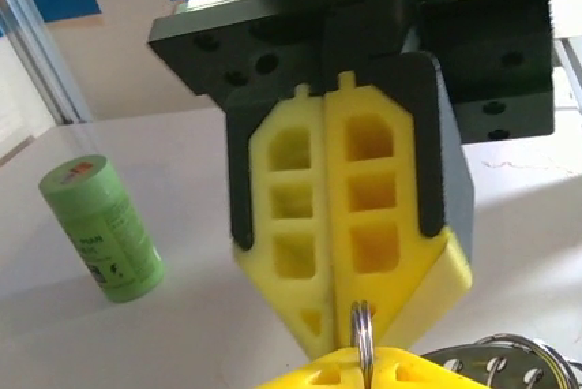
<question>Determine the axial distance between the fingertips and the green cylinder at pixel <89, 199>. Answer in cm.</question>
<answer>Approx. 25.5 cm</answer>
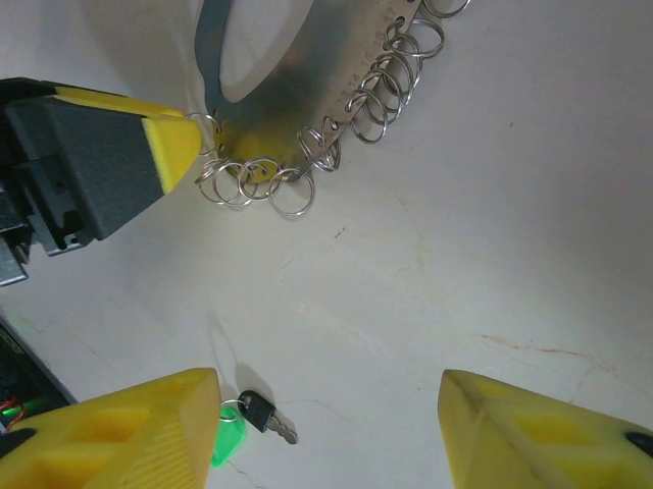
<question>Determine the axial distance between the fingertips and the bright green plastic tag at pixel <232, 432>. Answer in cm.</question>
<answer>Approx. 8.6 cm</answer>
